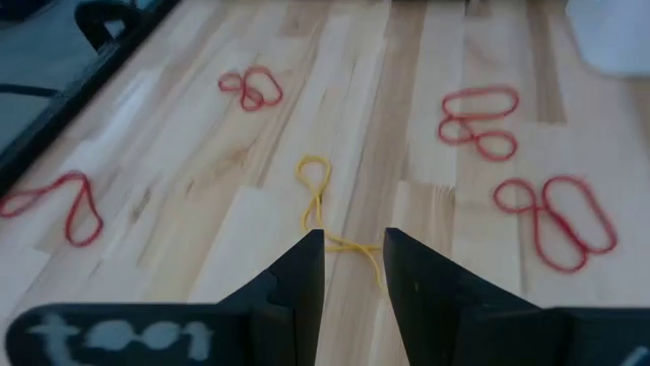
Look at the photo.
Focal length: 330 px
jaw alignment to the shallow white plastic bin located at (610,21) (cm)	right by 23.1, then up by 9.2
remaining stroke from the fingertips to the shallow white plastic bin (cm)	21.3
